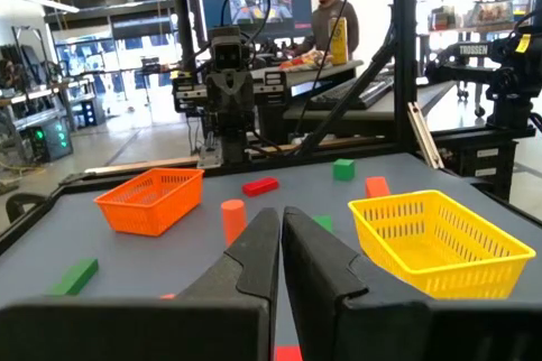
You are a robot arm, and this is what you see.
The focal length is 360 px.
If you ran np.fliplr on the photo, which side would the green block at [75, 279] appear on, left or right? right
If the photo were flipped vertically, which side would the green block at [75, 279] be on, right or left? left
